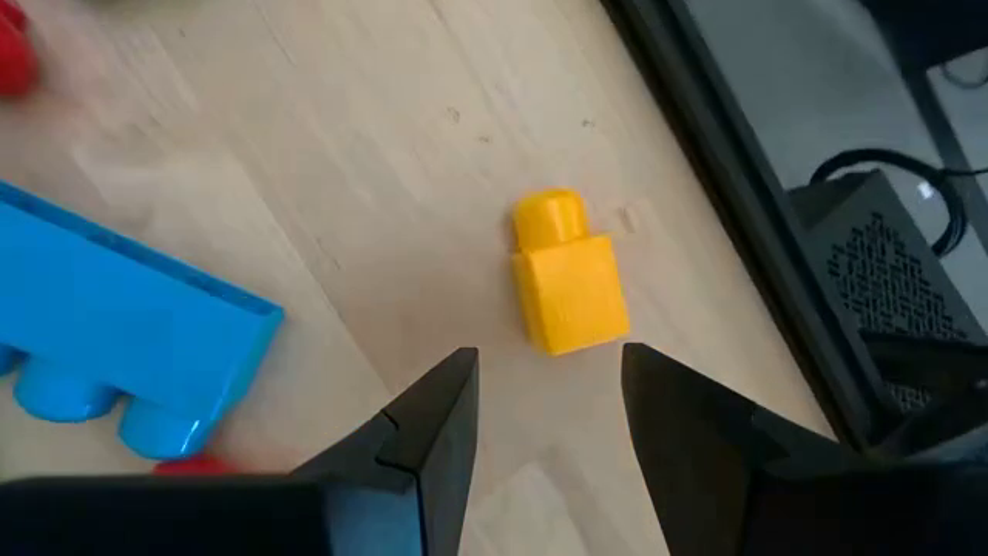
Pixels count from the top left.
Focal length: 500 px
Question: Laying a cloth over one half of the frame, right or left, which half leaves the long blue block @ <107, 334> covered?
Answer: left

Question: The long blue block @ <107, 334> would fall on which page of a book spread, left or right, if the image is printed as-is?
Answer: left

